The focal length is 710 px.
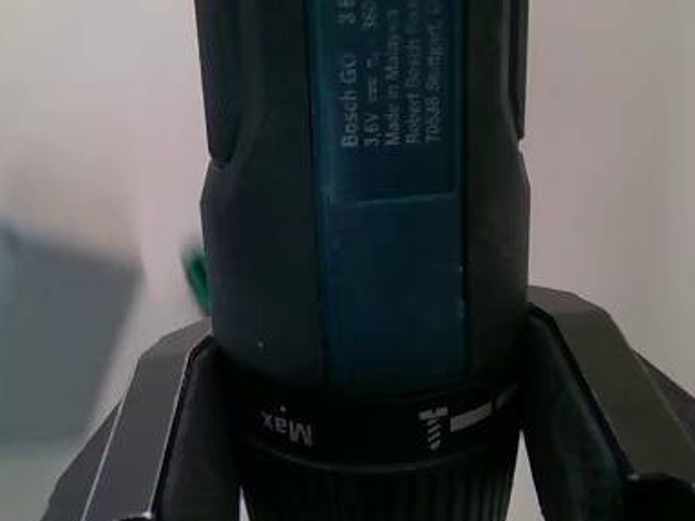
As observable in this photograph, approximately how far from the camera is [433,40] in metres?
0.063

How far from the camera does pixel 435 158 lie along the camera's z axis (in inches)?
2.57

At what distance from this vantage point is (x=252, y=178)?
6.8 cm

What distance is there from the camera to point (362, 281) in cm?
6.8

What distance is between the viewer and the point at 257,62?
65 mm

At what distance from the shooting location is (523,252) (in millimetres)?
77

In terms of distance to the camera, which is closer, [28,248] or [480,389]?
[480,389]

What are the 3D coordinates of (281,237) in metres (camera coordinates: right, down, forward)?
(-0.007, -0.002, 0.069)

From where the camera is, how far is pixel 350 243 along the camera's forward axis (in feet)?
0.220

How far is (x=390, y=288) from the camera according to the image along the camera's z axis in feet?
0.224

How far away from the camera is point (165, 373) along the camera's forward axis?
0.075 metres

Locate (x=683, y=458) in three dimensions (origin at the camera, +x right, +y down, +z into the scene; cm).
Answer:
(2.9, 1.7, 6.2)

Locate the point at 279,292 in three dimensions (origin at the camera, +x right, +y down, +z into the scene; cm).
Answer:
(-0.7, 0.3, 7.1)

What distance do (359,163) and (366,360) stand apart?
2.0cm

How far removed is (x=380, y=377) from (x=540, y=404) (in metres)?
0.020

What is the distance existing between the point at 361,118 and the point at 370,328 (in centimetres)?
2.0

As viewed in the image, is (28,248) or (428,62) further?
(28,248)

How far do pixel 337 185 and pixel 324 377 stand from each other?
0.020 m

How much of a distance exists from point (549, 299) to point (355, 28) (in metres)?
0.041
